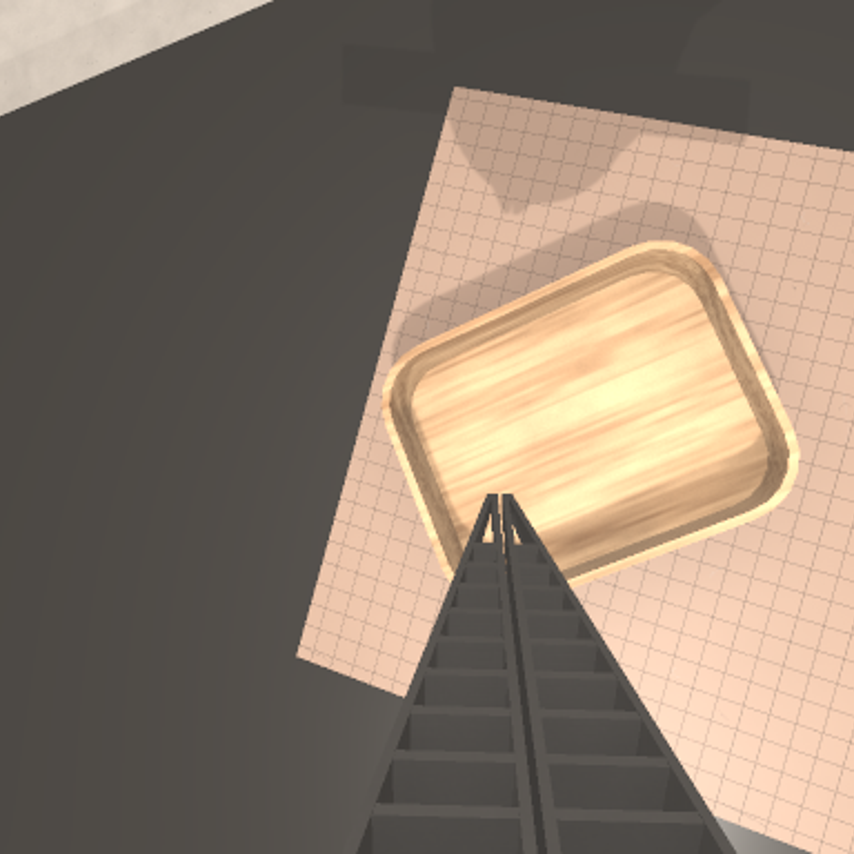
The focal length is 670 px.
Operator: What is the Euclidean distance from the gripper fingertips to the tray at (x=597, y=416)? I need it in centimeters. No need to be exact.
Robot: The gap between the jaw tips and the tray at (x=597, y=416) is about 17 centimeters.
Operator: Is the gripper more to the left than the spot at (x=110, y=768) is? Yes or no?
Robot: no
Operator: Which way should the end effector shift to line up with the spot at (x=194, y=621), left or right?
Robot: The lateral correction needed for the spot at (x=194, y=621) is to the left.
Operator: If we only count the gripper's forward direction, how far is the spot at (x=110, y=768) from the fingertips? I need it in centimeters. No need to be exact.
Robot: Along the tool axis, the spot at (x=110, y=768) sits beyond the tool tip by 13 centimeters.
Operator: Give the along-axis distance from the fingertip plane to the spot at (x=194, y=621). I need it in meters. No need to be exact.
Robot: Looking down the gripper's axis, the fingertips are behind the spot at (x=194, y=621) by 0.16 meters.
